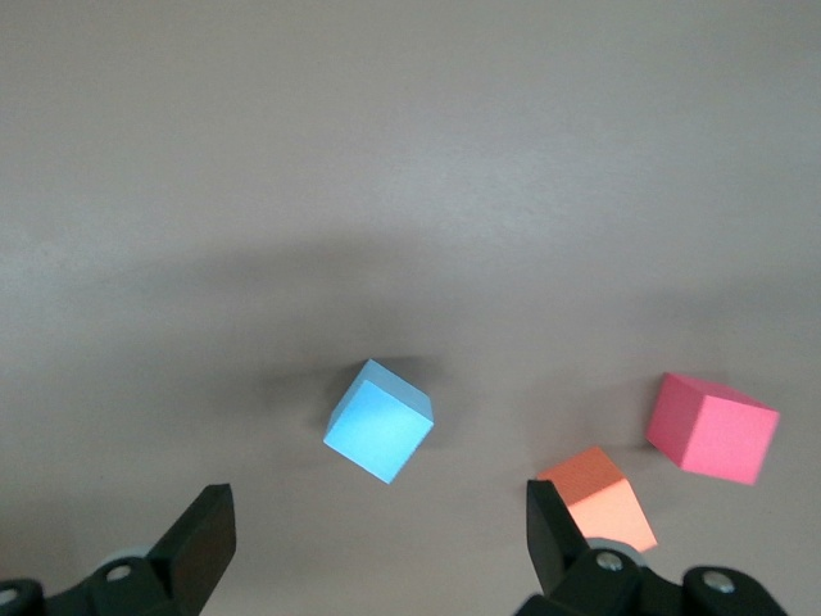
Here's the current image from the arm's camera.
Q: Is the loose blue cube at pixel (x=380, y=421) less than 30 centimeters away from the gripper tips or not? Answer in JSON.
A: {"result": true}
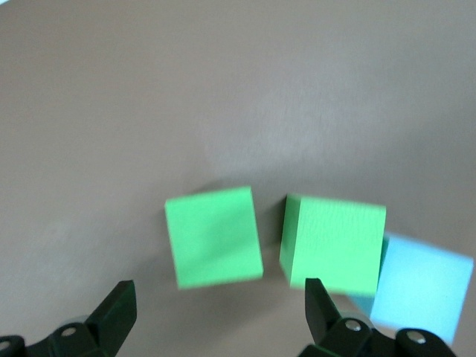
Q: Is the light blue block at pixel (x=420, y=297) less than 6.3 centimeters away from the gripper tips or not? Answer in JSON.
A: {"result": false}
